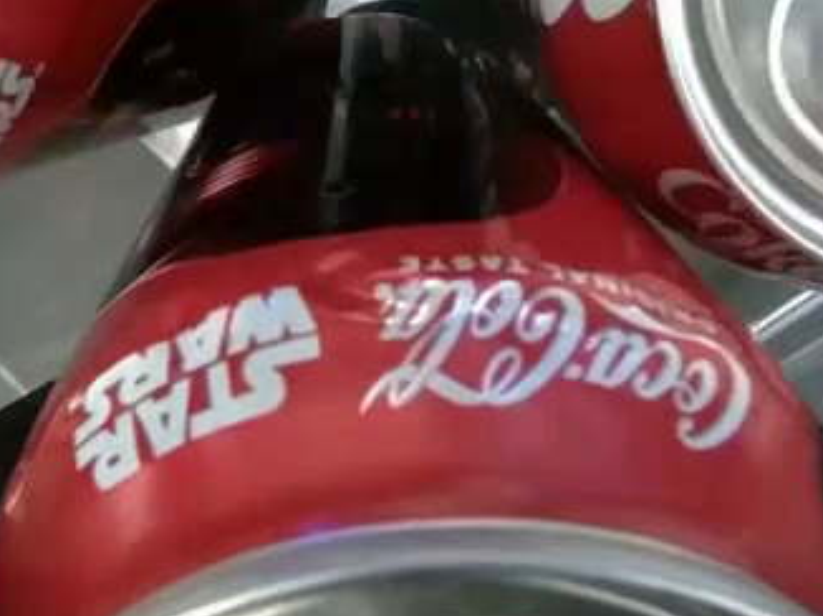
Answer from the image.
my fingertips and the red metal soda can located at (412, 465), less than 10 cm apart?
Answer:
yes
